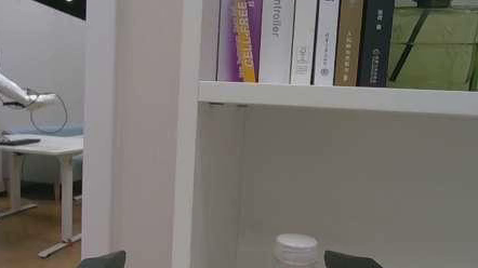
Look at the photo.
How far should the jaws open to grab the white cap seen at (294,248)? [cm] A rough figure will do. 4 centimetres
